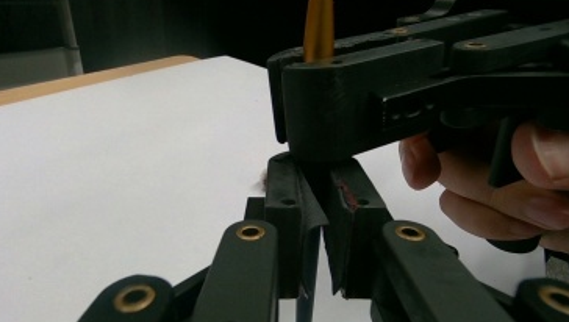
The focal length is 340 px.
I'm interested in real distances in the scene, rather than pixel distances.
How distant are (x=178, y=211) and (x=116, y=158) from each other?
0.09m

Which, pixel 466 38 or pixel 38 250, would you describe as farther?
pixel 38 250

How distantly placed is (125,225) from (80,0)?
5.974 ft

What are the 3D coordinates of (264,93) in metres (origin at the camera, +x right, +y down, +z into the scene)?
(-0.028, -0.094, 0.471)

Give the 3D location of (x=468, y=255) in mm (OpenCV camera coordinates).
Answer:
(131, 68, 243)

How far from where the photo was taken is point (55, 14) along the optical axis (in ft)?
4.77

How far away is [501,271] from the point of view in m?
0.23

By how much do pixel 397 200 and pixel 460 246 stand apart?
0.195ft

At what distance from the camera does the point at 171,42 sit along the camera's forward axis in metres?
1.43

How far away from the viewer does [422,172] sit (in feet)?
0.43

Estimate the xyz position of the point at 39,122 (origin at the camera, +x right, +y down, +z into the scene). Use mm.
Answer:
(-241, -38, 325)

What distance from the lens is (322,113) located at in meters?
0.07

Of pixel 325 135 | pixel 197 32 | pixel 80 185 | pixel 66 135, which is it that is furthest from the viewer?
pixel 197 32

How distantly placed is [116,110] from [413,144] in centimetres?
34.0

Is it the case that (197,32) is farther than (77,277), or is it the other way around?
(197,32)

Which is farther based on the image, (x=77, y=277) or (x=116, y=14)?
(x=116, y=14)

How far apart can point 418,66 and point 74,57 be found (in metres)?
1.81

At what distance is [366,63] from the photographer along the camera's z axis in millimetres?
74

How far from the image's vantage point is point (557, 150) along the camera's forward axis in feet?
0.30

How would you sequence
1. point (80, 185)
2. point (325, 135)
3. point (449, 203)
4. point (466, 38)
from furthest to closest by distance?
point (80, 185) → point (449, 203) → point (466, 38) → point (325, 135)

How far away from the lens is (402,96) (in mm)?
77

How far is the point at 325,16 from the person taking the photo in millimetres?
81

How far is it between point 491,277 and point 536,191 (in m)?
0.13
